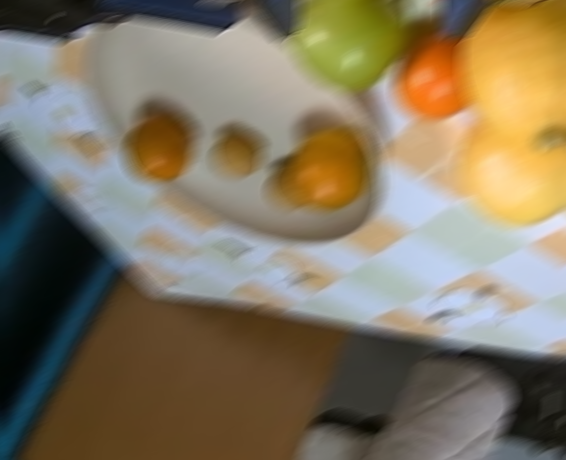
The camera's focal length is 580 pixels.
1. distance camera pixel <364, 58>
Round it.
22 cm from the camera.
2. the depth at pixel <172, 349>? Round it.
75 cm.
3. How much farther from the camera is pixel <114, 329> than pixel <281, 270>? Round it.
By about 24 cm.
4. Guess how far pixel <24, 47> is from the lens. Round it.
Approximately 40 cm.
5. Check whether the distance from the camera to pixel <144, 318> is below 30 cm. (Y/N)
N
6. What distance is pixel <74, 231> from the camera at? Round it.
Roughly 75 cm from the viewpoint.
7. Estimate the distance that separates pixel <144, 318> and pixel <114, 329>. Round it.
They're about 5 cm apart.
